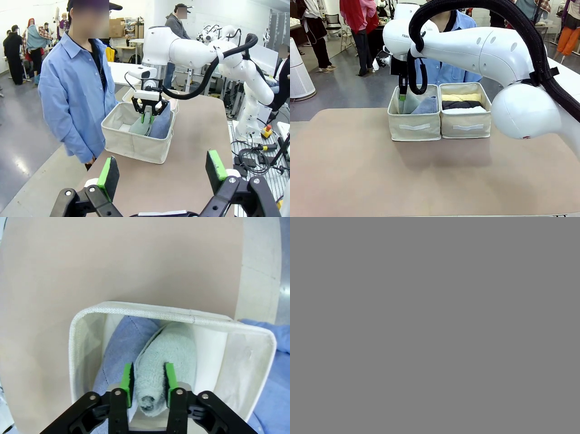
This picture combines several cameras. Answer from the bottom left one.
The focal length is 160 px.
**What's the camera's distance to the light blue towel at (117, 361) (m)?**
0.228m

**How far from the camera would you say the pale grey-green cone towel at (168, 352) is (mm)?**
162mm

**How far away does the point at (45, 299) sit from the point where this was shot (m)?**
0.302m

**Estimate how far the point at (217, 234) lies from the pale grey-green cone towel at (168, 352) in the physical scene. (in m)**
0.282m

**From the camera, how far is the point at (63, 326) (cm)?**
31.6cm

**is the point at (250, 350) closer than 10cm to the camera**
no

